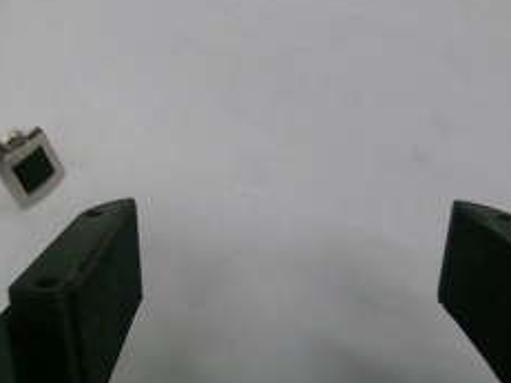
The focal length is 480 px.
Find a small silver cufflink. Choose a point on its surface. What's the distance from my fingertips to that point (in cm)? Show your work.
Where the fingertips would meet: pixel (286, 251), depth ≈ 11.2 cm
Small silver cufflink: pixel (21, 153), depth ≈ 12.1 cm
Forward = object depth − fingertip depth = 12.1 − 11.2 = 0.9 cm
Right of the fingertips ≈ -6.7 cm
Down from the fingertips ≈ -2.4 cm
Straight-line distance = √(forward² + right² + down²) = √(0.9² + (-6.7)² + (-2.4)²) = 7.2 cm
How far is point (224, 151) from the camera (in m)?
0.150
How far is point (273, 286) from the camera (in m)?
0.127
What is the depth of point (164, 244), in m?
0.130
